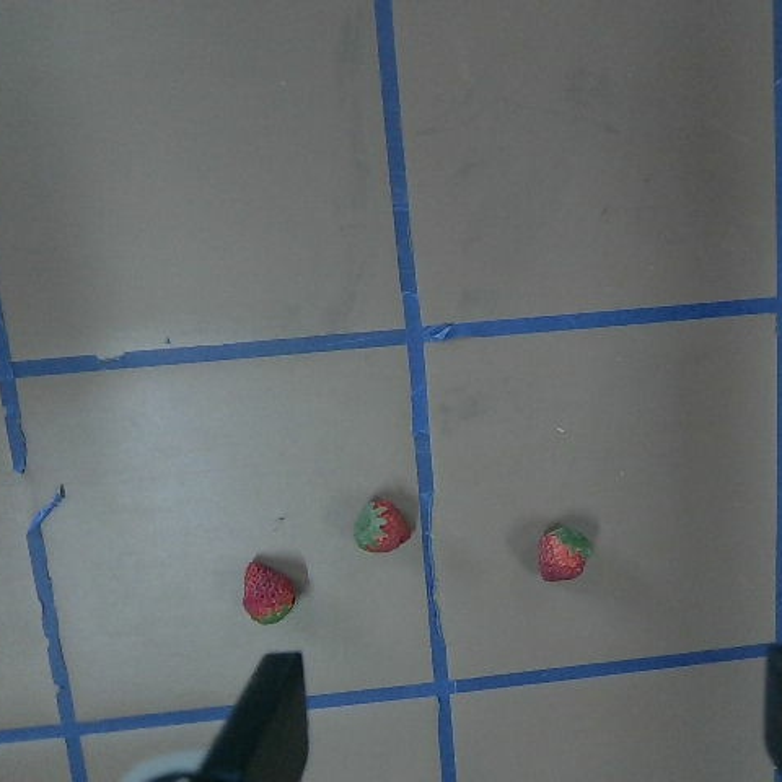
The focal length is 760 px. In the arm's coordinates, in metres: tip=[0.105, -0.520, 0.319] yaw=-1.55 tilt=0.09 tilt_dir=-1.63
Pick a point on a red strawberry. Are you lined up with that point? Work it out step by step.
Red strawberry: pixel (269, 593)
Where the gripper would land: (452, 430)
Gap right in the image ≈ -0.115 m
Gap up in the image ≈ -0.093 m
Image right, in the arm's axes = (cos(yaw), sin(yaw)) = (cos(-1.55), sin(-1.55)) = (0.021, -1.000)
Image up, in the arm's axes = (-sin(yaw), cos(yaw)) = (1.000, 0.021)
Move = gap right × image right + gap up × image up = -0.115 × (0.021, -1.000) + (-0.093) × (1.000, 0.021) = (-0.095, 0.113) m
New position = tip + move = (0.105, -0.520) + (-0.095, 0.113) = (0.010, -0.407) m
Length of the move = √((-0.095)² + 0.113²) = 0.148 m
Lined up (within 0.02 m)? 0.148 ≥ 0.02, so no
